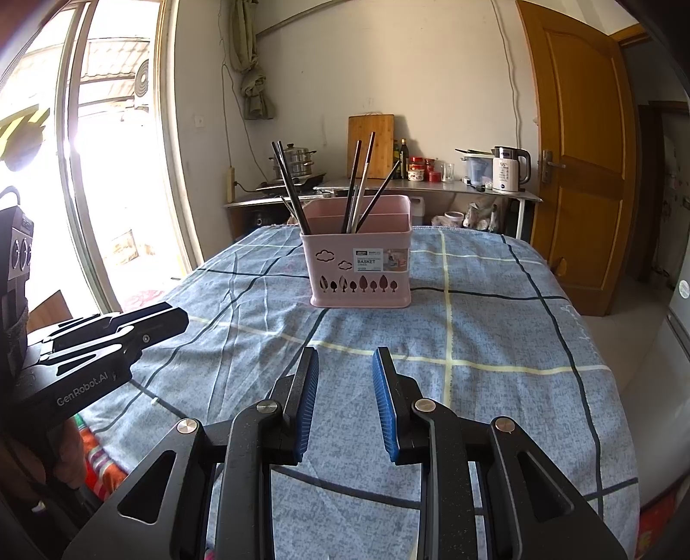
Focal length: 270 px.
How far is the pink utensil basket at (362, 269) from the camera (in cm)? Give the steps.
Physical size ≈ 13.8 cm
Edge pixels: (304, 251), (409, 251)
Size in pixels = 409 - 304 = 105 px
Depth = focal length · physical size / size in pixels = 270 · 13.8 / 105 = 35.5 cm
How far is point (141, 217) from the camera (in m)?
2.772
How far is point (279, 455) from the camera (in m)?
0.065
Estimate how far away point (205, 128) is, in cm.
125.0
